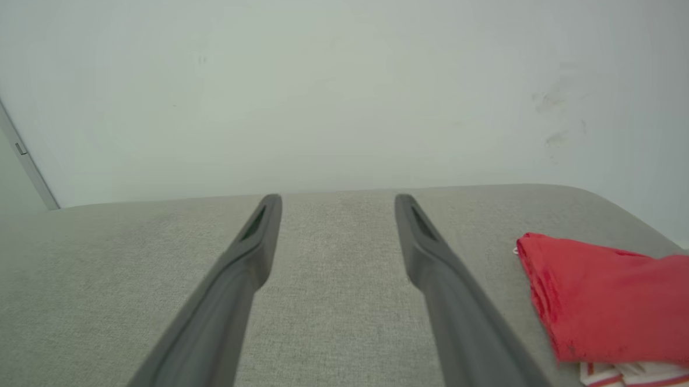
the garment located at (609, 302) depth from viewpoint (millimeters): 224
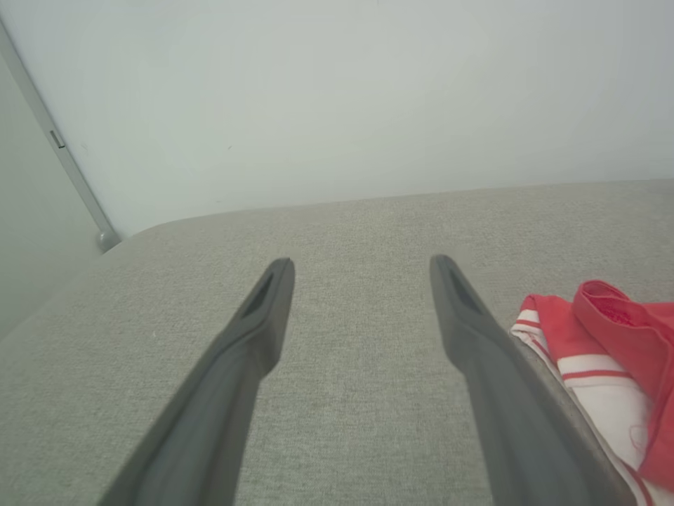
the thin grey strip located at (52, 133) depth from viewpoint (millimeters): 732
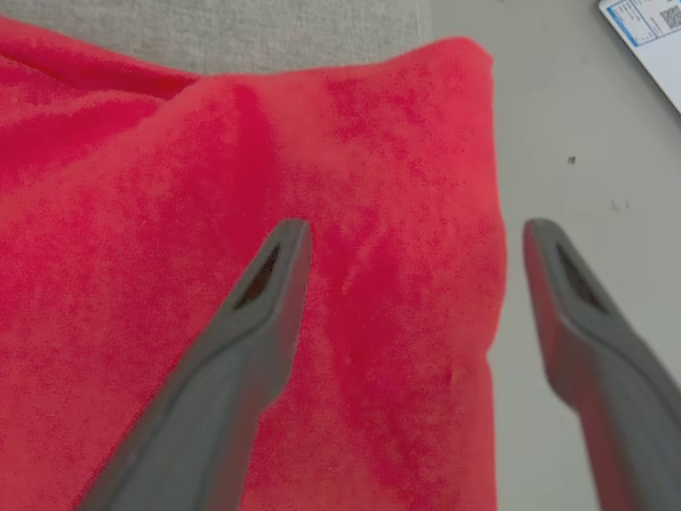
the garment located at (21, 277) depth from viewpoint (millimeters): 150
